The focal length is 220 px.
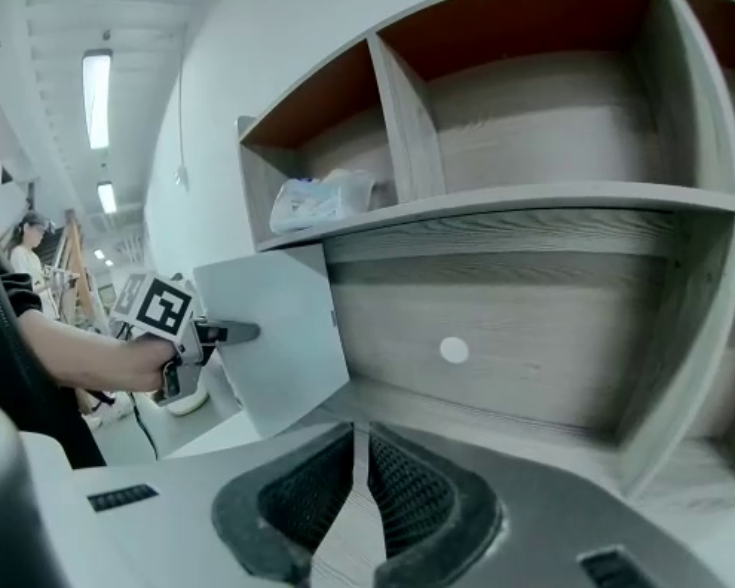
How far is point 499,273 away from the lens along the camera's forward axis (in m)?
0.296

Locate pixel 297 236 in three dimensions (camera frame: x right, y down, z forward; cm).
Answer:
(-10.3, -8.6, 32.4)

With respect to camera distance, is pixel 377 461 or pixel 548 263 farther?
pixel 548 263

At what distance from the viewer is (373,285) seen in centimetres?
43.2

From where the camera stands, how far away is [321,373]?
0.448 metres

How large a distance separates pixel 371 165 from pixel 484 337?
342 millimetres

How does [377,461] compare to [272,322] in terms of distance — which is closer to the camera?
[377,461]

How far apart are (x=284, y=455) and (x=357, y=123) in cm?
46.5

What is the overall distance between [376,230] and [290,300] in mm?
196

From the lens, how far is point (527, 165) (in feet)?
0.773

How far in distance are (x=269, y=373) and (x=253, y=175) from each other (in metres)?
0.373

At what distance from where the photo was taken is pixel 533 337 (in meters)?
0.285

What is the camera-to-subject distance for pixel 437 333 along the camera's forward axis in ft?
1.249

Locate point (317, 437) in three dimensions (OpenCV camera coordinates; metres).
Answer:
(-0.023, 0.064, 0.088)

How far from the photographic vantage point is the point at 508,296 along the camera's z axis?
0.296 metres

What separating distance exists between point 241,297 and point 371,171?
0.302m

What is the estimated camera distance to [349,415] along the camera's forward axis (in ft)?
1.308

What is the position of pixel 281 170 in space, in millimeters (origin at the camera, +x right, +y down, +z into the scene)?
(-179, -266, 431)

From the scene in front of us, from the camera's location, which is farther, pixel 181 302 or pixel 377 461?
pixel 181 302

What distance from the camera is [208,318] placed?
288 millimetres

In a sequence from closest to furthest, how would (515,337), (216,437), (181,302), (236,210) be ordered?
(181,302) < (515,337) < (216,437) < (236,210)

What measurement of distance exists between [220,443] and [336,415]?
24.2cm

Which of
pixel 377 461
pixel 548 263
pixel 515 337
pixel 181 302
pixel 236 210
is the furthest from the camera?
pixel 236 210
